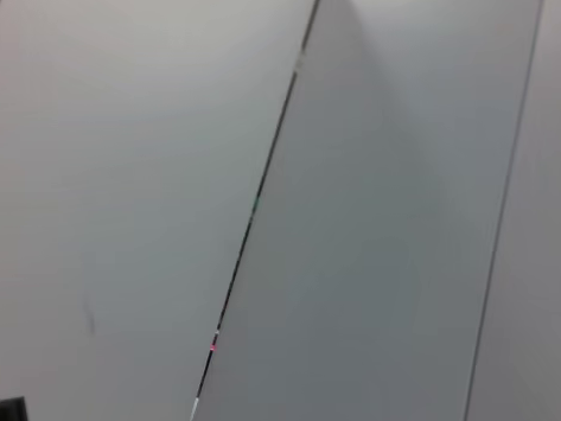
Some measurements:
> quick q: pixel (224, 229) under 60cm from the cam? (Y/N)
N.
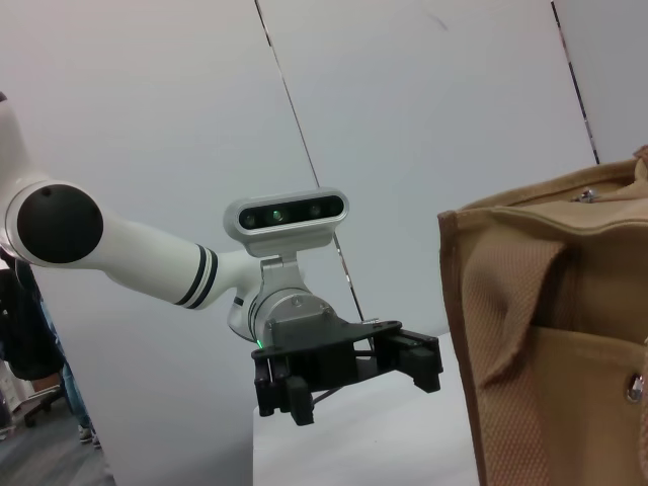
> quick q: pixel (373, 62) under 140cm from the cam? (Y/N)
Y.
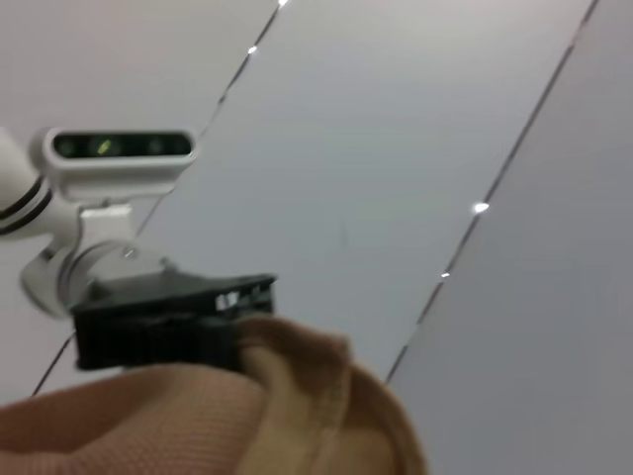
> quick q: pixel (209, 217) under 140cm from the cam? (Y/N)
Y.
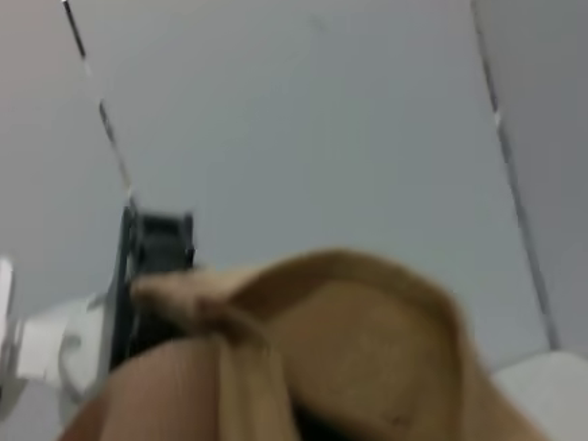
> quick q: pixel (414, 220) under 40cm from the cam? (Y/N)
N.
